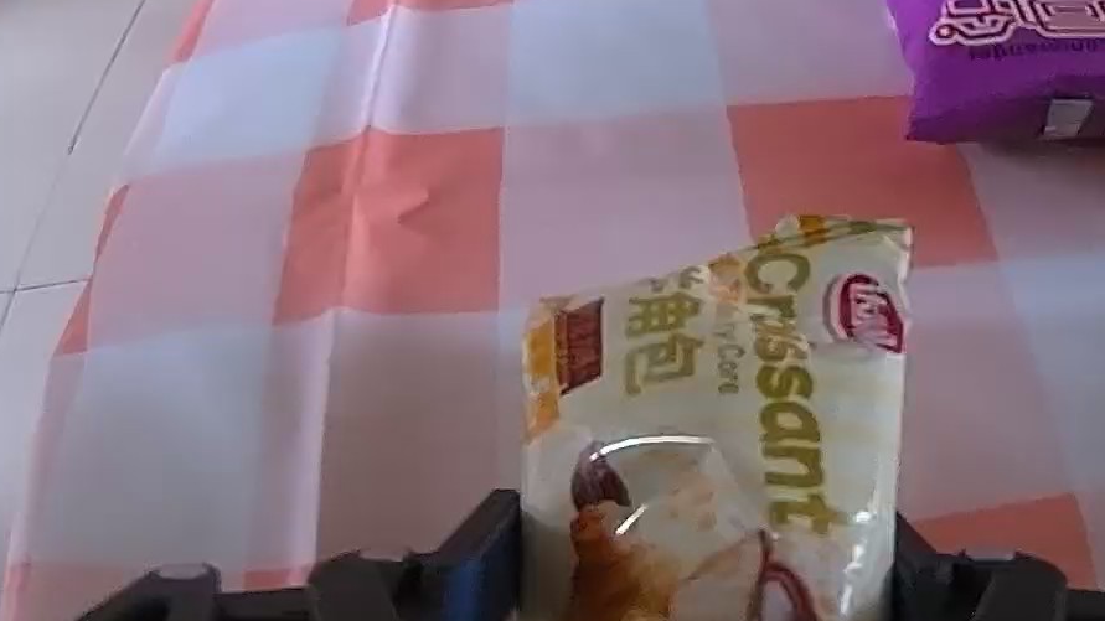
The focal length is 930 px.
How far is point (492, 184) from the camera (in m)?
0.215
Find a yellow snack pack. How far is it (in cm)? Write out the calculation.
Location: (708, 487)
Endpoints: (522, 480), (894, 500)
Size in the image = sqrt((894 - 522)^2 + (500 - 480)^2) = 373 px
Actual size ≈ 5.2 cm
Distance = focal length * actual size / size in the image = 930 * 5.2 / 373 = 13.0 cm
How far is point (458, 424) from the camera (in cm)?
17.8
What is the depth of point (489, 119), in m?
0.229
